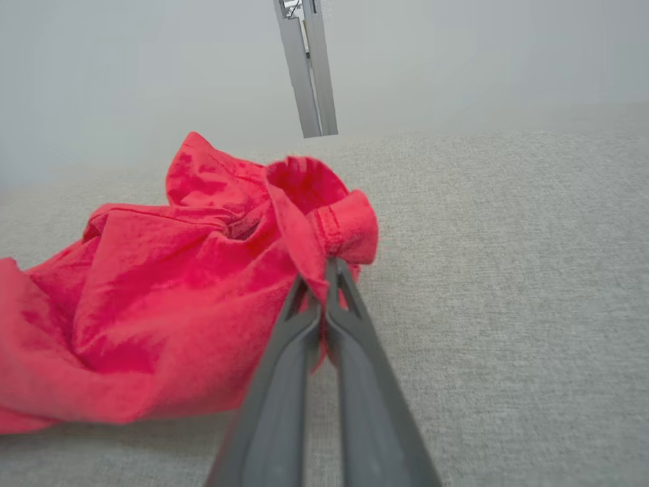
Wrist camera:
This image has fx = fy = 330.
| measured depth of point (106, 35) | 61.8 cm |
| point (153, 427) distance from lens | 15.7 cm |
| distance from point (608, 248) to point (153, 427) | 26.3 cm |
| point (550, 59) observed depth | 57.1 cm |
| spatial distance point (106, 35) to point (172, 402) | 77.7 cm |
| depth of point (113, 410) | 11.8 cm |
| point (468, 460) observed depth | 13.1 cm |
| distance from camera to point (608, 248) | 19.4 cm |
